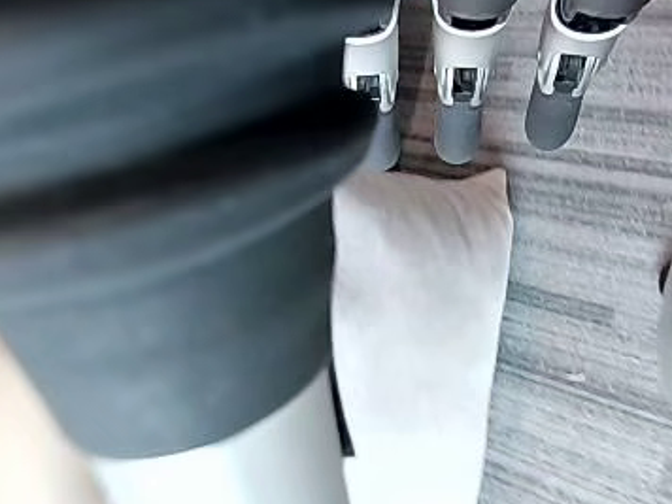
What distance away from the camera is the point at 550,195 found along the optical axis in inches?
22.61

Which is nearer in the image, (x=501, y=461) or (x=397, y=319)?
(x=397, y=319)

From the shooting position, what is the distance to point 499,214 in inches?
22.72

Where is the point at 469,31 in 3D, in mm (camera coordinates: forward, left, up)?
(140, -34, 57)

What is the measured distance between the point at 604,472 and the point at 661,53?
0.419 metres

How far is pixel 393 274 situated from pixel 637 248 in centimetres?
27.0

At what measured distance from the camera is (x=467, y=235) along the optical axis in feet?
1.699

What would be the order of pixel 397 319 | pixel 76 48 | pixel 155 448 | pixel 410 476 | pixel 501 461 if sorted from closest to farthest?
pixel 76 48 < pixel 155 448 < pixel 397 319 < pixel 410 476 < pixel 501 461

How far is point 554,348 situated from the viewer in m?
0.581

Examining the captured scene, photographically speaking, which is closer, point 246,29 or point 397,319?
point 246,29

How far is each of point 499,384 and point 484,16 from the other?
1.780ft

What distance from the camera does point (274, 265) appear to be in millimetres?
61

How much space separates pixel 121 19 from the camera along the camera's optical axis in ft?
0.140

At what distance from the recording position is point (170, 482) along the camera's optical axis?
0.216ft

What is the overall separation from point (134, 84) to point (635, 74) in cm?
58.8

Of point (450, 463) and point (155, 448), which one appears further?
point (450, 463)

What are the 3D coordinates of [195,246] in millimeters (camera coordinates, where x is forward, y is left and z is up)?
(53, 12, 1)

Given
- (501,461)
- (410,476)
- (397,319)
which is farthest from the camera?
(501,461)

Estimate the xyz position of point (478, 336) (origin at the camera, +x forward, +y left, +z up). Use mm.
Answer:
(546, -138, -82)

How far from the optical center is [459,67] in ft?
0.509

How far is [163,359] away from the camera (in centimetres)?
5.9

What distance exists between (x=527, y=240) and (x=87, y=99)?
0.590 meters

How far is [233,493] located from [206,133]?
40 millimetres
